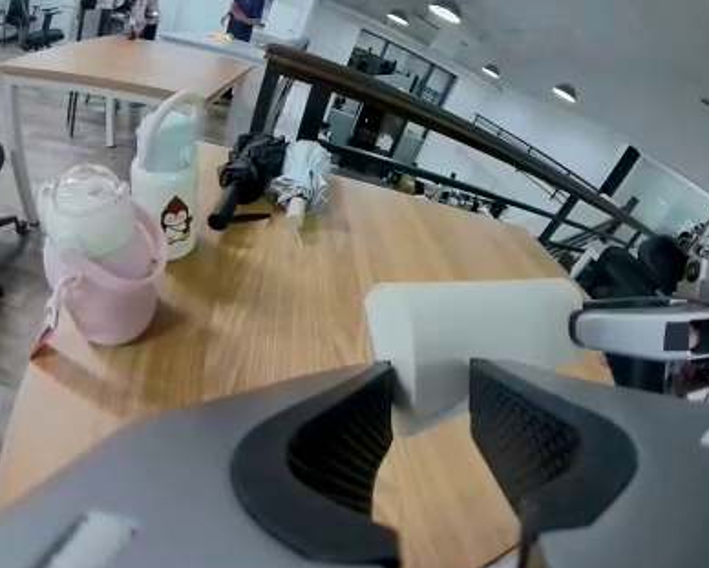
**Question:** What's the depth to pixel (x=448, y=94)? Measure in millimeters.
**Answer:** Around 5464 mm.

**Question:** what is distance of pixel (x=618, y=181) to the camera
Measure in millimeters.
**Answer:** Around 3799 mm.

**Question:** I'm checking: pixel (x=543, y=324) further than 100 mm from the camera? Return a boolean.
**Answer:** True

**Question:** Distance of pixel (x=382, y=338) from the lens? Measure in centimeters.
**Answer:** Around 12.9 cm.

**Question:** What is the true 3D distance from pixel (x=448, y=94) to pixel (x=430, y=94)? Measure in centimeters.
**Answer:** Around 48.1 cm.

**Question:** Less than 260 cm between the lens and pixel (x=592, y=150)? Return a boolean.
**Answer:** False

